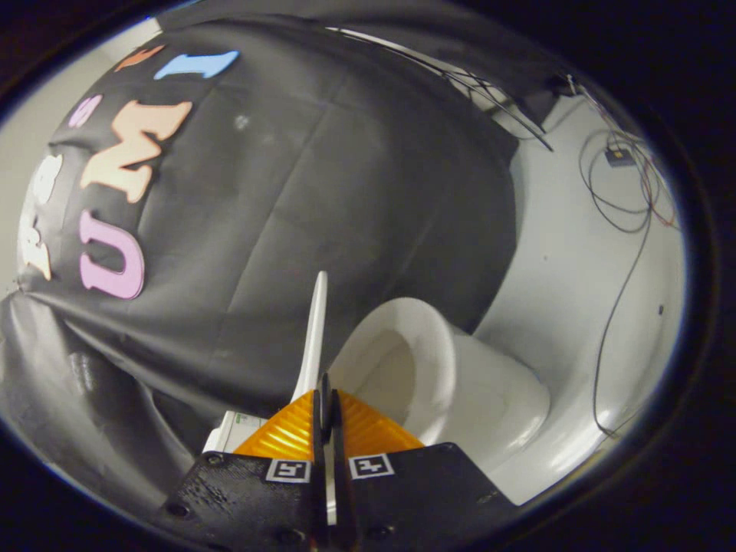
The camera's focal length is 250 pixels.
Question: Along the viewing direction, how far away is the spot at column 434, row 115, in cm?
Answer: Estimated at 49.6 centimetres.

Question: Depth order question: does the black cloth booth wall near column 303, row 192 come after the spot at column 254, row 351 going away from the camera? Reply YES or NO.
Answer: NO

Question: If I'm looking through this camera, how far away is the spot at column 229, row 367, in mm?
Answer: Approximately 581 millimetres.

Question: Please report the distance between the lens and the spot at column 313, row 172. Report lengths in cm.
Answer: Approximately 49.7 centimetres.

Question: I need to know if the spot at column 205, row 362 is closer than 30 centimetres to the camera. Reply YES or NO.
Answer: NO

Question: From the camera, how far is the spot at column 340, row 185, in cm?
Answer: Estimated at 51.4 centimetres.

